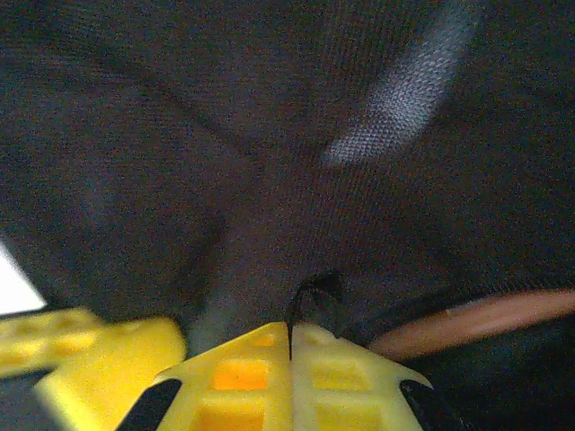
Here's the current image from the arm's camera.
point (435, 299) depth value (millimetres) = 97
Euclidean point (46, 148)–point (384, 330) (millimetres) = 113
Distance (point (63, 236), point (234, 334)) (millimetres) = 61
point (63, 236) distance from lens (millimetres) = 108
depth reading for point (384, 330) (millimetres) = 101
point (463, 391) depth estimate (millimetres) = 98
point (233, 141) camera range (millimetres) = 99
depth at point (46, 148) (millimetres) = 104
